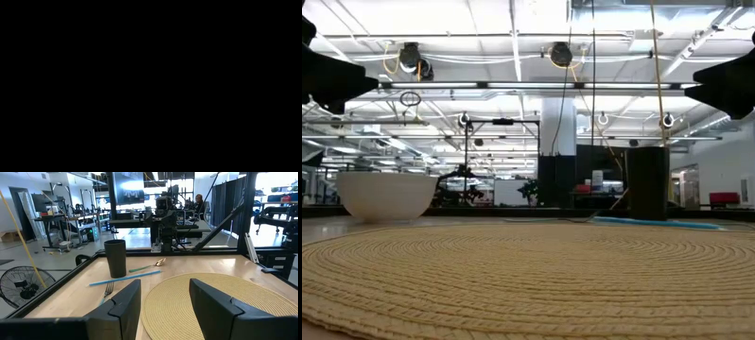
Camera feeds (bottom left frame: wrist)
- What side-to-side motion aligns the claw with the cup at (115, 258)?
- 0.132 m left.
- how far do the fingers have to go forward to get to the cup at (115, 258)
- 0.396 m.
